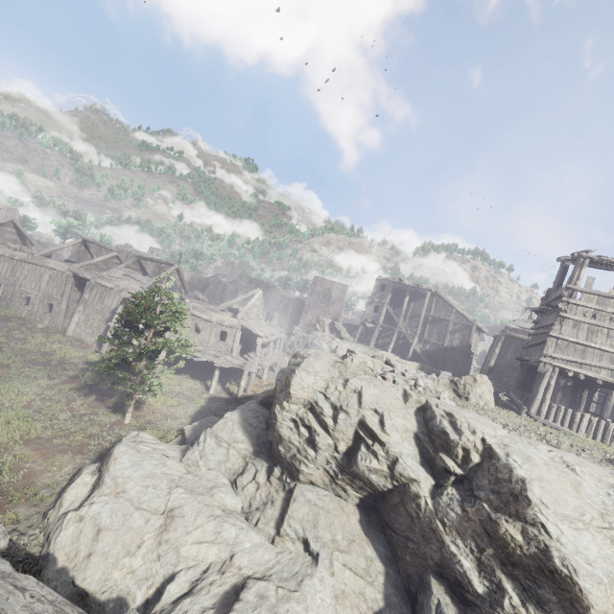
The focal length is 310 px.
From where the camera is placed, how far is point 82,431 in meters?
14.5

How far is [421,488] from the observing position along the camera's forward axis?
8.84 m

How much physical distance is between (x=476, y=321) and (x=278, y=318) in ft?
102

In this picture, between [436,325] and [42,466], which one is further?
[436,325]

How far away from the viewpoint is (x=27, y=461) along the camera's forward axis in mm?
11789

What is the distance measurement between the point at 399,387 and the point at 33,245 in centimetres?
4413

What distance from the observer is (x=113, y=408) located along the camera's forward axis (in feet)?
56.9

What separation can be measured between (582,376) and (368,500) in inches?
451

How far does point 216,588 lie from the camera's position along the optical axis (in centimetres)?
759

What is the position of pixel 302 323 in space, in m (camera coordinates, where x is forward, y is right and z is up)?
(51.53, -0.72, -2.82)

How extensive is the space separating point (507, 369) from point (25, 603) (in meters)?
28.2

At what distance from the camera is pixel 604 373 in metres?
13.7

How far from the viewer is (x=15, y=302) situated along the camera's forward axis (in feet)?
93.4

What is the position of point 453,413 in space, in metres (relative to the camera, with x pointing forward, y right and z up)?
(10.10, 4.81, -3.49)

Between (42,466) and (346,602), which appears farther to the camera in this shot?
(42,466)

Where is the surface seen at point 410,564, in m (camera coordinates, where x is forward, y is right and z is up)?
(8.38, 2.81, -7.03)

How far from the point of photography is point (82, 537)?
8.62 m

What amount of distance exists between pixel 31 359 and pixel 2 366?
2133 millimetres

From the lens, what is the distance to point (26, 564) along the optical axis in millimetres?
8211

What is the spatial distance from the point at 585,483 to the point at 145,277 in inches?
1262

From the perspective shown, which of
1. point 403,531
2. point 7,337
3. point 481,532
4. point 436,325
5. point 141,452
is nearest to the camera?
point 481,532

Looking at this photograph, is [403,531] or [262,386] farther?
[262,386]

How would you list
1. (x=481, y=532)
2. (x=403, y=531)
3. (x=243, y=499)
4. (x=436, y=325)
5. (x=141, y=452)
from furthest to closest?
(x=436, y=325)
(x=141, y=452)
(x=243, y=499)
(x=403, y=531)
(x=481, y=532)
